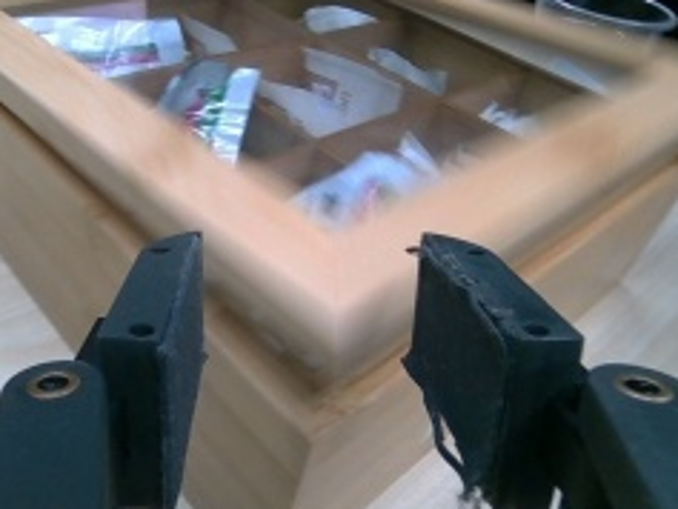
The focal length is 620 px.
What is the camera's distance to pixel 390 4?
332 millimetres

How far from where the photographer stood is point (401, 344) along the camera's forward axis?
13.3 centimetres

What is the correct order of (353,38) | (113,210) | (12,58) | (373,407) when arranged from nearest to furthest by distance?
(373,407) → (113,210) → (12,58) → (353,38)

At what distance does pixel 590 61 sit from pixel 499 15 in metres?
0.053

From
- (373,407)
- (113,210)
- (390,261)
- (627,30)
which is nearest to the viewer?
(390,261)

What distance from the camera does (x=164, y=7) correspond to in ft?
0.940

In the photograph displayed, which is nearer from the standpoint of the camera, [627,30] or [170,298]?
[170,298]

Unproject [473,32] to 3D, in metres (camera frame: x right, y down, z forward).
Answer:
(0.063, -0.106, 0.307)

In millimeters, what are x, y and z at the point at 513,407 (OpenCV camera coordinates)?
(20, 18, 75)

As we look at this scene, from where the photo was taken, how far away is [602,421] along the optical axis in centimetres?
6.6

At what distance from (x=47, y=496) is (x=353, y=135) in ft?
0.613

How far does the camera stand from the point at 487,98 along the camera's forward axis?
0.279 m

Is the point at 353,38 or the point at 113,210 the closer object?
the point at 113,210

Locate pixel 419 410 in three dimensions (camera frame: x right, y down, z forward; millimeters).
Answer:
(21, 42, 171)

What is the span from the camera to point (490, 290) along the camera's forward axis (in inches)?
3.32

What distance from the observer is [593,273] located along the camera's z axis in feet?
0.796

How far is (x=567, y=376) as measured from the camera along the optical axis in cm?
7.4

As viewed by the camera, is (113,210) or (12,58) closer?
(113,210)

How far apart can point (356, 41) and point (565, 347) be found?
0.255 meters

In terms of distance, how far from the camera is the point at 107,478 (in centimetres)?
5.4

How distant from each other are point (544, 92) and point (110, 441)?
0.269 m

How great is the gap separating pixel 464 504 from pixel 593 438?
0.146 meters

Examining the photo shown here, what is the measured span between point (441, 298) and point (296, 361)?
0.159 feet
